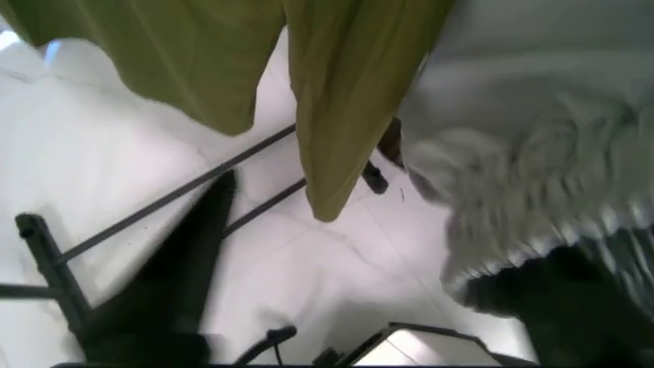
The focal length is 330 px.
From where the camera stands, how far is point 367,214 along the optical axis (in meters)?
0.840

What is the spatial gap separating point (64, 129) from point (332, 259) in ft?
2.359

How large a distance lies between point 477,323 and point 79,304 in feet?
2.868

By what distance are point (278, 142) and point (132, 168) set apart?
355mm

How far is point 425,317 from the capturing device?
30.50 inches

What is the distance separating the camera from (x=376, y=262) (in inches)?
31.53

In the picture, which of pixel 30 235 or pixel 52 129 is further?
pixel 52 129

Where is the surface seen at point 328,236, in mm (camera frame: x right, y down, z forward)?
(9, 125, 805)

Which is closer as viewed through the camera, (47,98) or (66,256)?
(66,256)

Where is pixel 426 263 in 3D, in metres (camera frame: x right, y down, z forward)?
(0.253, 0.194, 0.820)

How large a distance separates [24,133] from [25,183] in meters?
0.130

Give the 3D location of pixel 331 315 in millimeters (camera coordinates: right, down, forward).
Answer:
(15, 293, 743)

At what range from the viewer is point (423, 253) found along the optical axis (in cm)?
82.8

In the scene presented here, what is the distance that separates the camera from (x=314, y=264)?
0.776m

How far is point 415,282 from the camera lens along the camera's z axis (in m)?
0.799

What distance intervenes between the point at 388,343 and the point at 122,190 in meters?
0.666

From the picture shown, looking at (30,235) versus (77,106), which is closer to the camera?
(30,235)

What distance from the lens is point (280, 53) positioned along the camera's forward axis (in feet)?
3.115

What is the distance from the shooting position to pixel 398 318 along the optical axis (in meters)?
0.764

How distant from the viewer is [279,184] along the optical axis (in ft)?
2.718

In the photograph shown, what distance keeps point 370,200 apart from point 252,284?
352 mm
